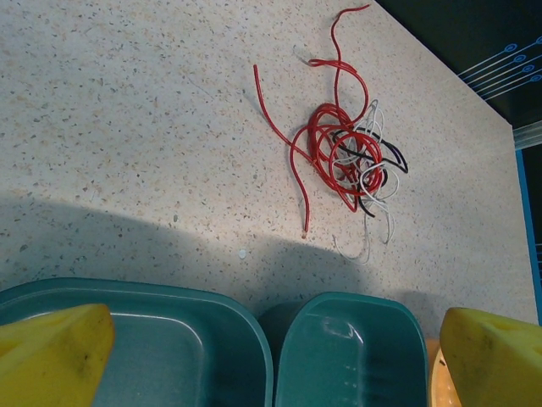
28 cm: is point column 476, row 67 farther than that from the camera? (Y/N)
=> Y
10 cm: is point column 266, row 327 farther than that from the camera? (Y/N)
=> Y
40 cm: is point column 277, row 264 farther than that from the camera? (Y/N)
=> N
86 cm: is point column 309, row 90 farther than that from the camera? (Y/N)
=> N
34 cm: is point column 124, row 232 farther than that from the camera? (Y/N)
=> N
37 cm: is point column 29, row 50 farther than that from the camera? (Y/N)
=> N
